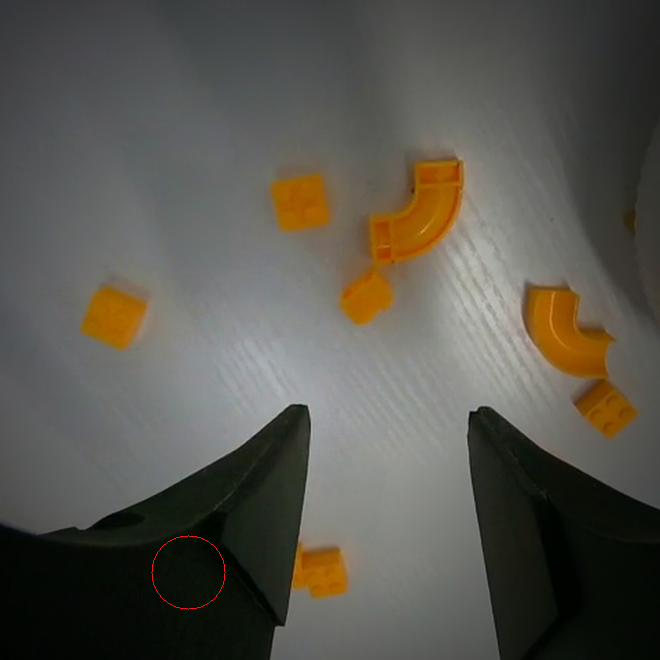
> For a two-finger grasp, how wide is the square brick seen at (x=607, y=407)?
2.0 centimetres.
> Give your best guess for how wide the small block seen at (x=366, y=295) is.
1.8 centimetres.
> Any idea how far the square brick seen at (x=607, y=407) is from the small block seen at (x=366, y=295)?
10.2 centimetres.
